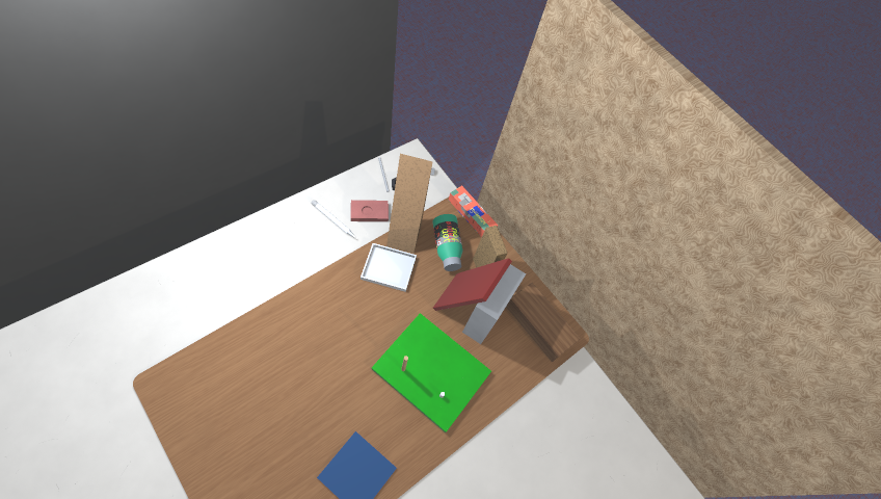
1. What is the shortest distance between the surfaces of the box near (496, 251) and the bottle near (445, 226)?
roughly 2 cm
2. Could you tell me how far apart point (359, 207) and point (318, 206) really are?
roughly 7 cm
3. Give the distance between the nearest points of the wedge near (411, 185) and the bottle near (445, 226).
roughly 2 cm
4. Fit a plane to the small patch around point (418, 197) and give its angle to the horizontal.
roughly 75 degrees
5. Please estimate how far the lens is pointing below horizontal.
roughly 62 degrees
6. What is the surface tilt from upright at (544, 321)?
roughly 90 degrees
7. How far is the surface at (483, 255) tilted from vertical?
roughly 0 degrees
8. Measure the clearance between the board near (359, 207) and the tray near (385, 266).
roughly 5 cm
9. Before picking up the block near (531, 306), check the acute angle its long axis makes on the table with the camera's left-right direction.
roughly 53 degrees
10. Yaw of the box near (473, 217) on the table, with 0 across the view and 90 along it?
roughly 51 degrees
